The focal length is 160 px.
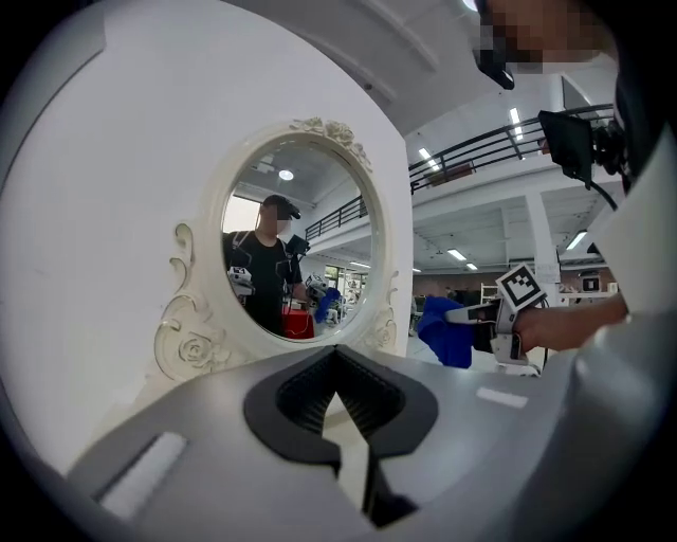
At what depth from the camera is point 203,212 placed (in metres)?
0.24

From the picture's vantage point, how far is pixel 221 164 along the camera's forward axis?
25.3cm

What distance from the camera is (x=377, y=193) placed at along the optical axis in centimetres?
50.8

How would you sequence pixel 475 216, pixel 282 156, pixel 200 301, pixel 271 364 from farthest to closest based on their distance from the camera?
pixel 475 216 → pixel 282 156 → pixel 200 301 → pixel 271 364

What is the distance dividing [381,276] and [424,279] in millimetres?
5527

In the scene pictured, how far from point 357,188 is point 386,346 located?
552 mm

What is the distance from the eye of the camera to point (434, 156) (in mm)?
2415

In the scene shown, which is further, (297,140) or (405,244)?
(405,244)

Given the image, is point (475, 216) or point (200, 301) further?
point (475, 216)

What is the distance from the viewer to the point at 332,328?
42.1 centimetres

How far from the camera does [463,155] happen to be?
209.3 centimetres

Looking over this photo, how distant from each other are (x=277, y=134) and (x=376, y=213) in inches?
15.00

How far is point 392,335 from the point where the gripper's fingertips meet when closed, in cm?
49.1

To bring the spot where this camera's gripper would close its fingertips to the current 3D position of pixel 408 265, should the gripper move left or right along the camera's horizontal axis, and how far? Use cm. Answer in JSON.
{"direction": "right", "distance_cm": 31.6}

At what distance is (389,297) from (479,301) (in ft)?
21.41

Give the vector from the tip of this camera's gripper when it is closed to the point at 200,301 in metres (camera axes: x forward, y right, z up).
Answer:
(0.123, -0.248, -0.005)

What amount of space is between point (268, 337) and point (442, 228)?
146.87 inches

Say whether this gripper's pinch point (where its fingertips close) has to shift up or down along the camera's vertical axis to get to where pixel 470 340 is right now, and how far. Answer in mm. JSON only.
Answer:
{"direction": "down", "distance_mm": 91}

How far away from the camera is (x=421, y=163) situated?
105.60 inches

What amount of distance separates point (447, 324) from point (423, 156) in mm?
5054

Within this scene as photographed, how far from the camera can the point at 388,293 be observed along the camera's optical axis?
20.24 inches

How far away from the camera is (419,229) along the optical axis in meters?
3.22

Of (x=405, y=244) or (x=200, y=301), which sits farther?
(x=405, y=244)

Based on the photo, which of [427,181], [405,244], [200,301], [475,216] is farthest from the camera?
[427,181]

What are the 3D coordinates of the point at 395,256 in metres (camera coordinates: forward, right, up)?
(0.560, 0.218, 0.042)

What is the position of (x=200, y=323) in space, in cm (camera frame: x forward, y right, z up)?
(23.2, -24.4, -10.0)

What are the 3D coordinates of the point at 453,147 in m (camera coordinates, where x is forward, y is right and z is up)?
(2.111, 2.157, 2.206)
